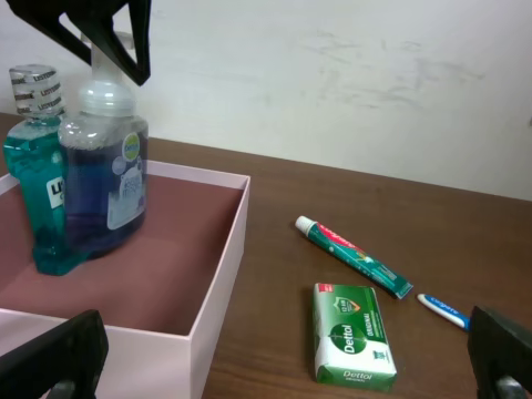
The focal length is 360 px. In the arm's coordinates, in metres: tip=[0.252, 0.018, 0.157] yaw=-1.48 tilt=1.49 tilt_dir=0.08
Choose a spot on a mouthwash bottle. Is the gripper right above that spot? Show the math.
Mouthwash bottle: pixel (31, 145)
Where the gripper would land: below the image
Error right in the image ≈ -0.177 m
Error up in the image ≈ 0.182 m
Image right, in the arm's axes = (cos(yaw), sin(yaw)) = (cos(-1.48), sin(-1.48)) = (0.091, -0.996)
Image up, in the arm's axes = (-sin(yaw), cos(yaw)) = (0.996, 0.091)
Move = error right × image right + error up × image up = -0.177 × (0.091, -0.996) + 0.182 × (0.996, 0.091) = (0.165, 0.193) m
New position = tip + move = (0.252, 0.018) + (0.165, 0.193) = (0.417, 0.211) m
Distance to move = √(0.165² + 0.193²) = 0.254 m
Lined up (within 0.02 m)? 0.254 ≥ 0.02, so no
